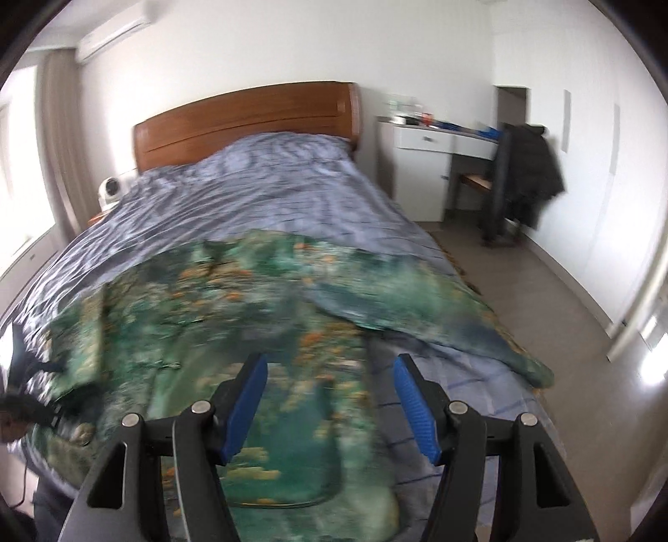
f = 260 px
Need depth of the surface at (511,437) from the camera.
a. 3 centimetres
b. 6 centimetres
b
What's the distance to the surface at (431,153) from the camera position?
a. 329 centimetres
b. 492 centimetres
c. 220 centimetres
d. 147 centimetres
d
Is the surface at (322,427) more distant from the camera than 49 centimetres?
a. No
b. Yes
a
Which of the surface at (315,367) and the surface at (383,198) is at the front, depth-wise?
a. the surface at (315,367)
b. the surface at (383,198)
a
Quick one: the surface at (436,362) or the surface at (376,463), which is farther out from the camera?
a. the surface at (376,463)
b. the surface at (436,362)
b
